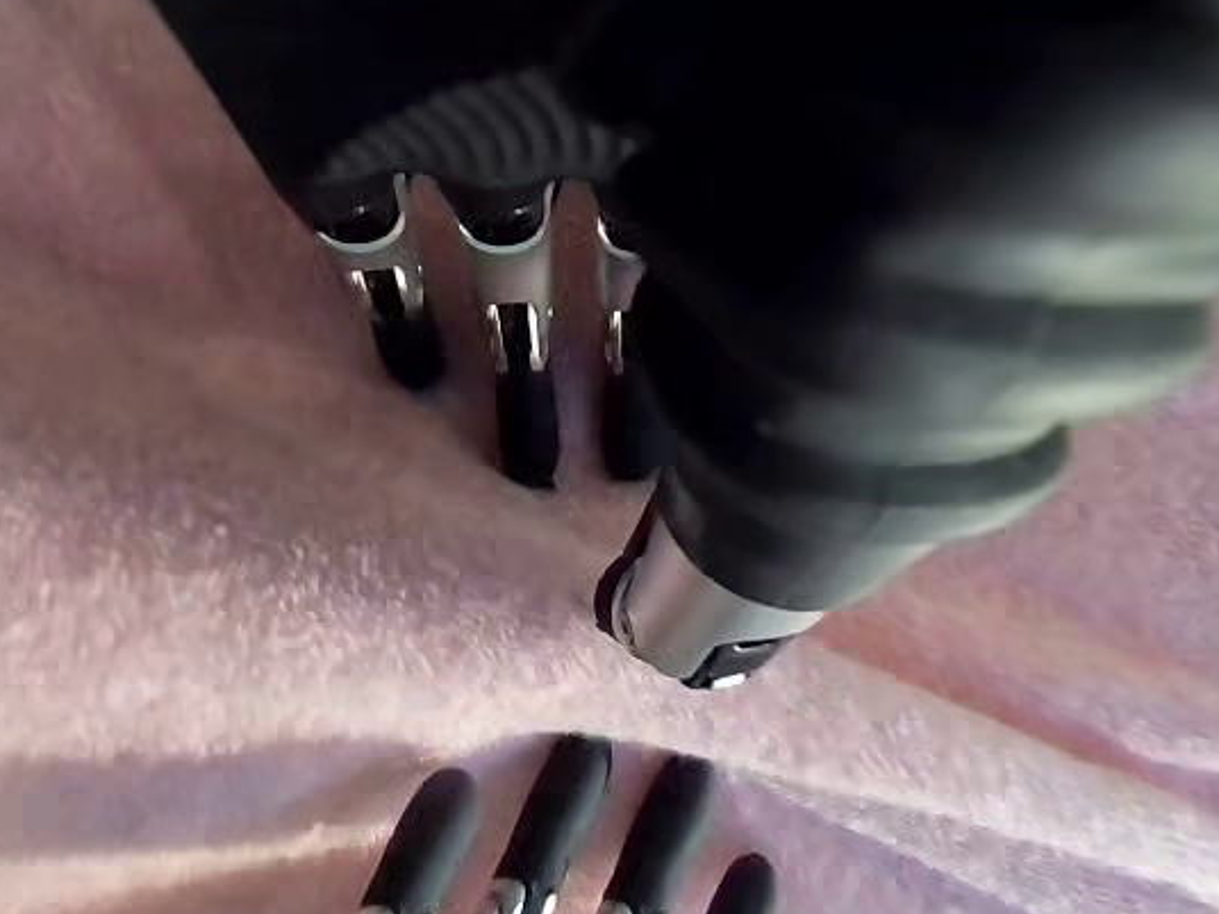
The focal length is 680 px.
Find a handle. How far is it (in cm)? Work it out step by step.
Pixel: (565, 796)
Endpoints: (529, 799), (589, 826)
Span in the image = sqrt((589 - 529)^2 + (826 - 799)^2) = 66 px
Physical span ≈ 1.1 cm
Distance = focal length * physical span / span in the image = 680 * 1.1 / 66 = 11.3 cm
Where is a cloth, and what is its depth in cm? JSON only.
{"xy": [187, 585], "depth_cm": 10.9}
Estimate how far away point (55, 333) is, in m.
0.117
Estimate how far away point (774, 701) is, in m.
0.124
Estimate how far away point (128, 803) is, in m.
0.121
